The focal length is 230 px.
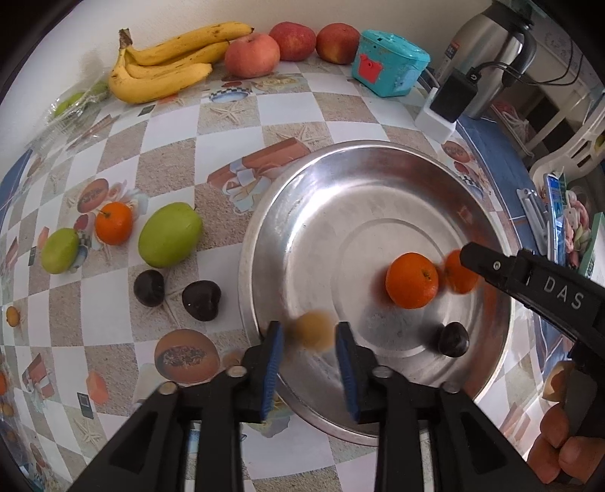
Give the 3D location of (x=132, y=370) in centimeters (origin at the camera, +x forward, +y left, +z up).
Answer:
(13.0, 13.6, -8.2)

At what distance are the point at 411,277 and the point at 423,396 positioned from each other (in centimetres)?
8.9

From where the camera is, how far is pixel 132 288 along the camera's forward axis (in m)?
0.148

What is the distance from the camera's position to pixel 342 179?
17.9 centimetres

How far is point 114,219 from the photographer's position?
13.4 centimetres

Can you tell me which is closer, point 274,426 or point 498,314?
point 274,426

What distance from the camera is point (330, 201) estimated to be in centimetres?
18.1

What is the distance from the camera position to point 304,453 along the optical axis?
13.1 centimetres

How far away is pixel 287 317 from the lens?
153 mm

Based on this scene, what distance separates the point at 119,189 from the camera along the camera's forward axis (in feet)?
0.546

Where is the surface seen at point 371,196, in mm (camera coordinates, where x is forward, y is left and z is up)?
(190, -57, 61)

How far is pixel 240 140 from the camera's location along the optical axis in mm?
192

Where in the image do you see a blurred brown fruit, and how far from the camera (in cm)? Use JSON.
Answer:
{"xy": [312, 332], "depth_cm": 15.0}

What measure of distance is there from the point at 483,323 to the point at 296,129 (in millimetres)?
261

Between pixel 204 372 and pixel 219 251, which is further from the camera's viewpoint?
pixel 219 251

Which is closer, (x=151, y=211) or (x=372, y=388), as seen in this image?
(x=372, y=388)

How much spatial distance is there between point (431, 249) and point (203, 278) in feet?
0.628

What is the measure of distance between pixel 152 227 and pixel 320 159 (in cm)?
12.7
